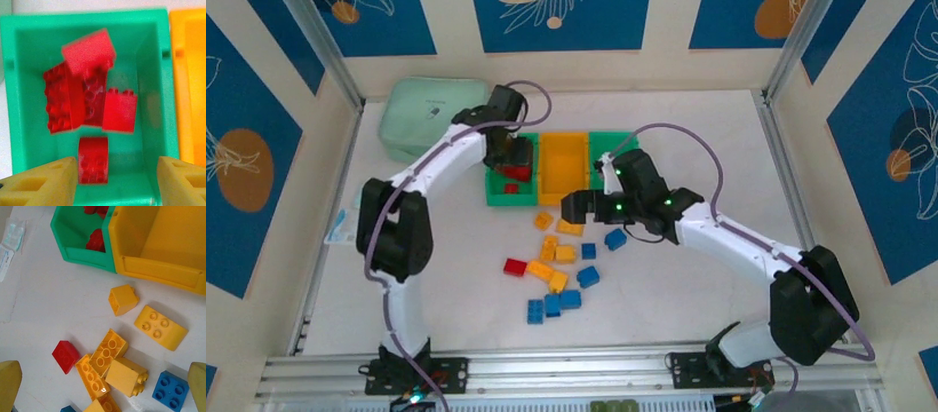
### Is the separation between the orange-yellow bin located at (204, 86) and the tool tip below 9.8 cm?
No.

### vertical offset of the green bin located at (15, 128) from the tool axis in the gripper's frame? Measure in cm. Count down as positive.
-0.5

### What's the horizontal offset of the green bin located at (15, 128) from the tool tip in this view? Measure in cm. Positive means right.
-7.1

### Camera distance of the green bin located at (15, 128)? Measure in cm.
11.7

